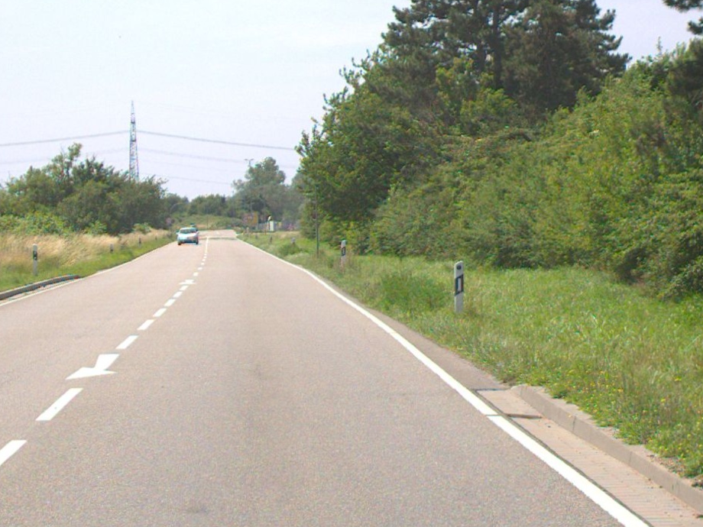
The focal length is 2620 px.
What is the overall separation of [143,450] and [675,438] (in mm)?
3787

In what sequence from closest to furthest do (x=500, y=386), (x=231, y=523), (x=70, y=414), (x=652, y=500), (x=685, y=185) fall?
(x=231, y=523), (x=652, y=500), (x=70, y=414), (x=500, y=386), (x=685, y=185)

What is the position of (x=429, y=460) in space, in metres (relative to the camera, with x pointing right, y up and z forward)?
(0.50, -1.28, 17.06)

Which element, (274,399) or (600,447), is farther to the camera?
(274,399)

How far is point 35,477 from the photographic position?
52.9ft

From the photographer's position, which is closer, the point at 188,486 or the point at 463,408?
the point at 188,486

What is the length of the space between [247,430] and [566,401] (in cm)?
326

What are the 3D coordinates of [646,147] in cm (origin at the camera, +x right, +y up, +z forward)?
(561, 219, 4970)

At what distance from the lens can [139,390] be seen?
80.5ft

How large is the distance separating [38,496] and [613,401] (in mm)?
5795

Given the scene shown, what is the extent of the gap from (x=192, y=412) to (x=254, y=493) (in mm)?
6431

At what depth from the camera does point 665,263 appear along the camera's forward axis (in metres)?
47.8

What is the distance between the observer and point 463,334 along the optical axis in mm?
33992

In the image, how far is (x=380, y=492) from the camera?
15.2 m

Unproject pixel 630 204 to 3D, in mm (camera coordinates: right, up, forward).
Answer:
(5253, 1101, 49352)

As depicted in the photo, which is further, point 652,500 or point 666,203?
point 666,203

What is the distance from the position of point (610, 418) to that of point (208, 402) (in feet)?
15.2

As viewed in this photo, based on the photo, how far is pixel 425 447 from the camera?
18199 millimetres

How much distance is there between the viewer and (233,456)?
17499 millimetres

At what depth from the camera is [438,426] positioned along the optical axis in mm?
20217

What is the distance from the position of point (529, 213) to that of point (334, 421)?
45473mm

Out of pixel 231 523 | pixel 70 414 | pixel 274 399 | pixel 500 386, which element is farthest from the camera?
pixel 500 386

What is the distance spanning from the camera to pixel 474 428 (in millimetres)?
19752
